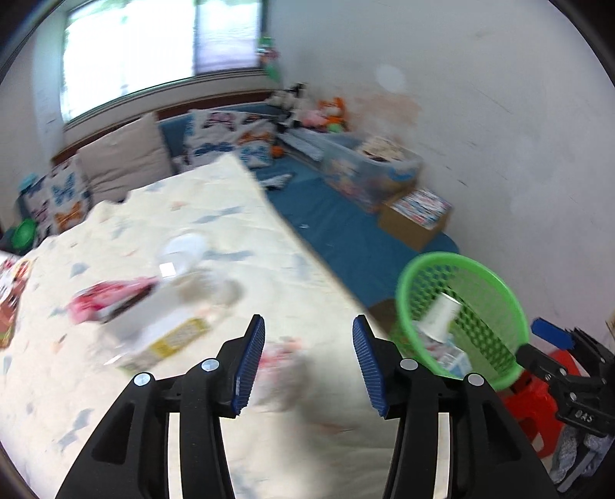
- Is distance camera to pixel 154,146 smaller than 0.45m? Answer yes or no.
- No.
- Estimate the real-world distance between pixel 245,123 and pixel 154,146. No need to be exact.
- Roughly 0.60m.
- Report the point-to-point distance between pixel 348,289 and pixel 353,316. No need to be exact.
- Roughly 0.43m.
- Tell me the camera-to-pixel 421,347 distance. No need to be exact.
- Roughly 0.26m.
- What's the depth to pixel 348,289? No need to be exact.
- Roughly 0.68m.
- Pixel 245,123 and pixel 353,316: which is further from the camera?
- Pixel 245,123.
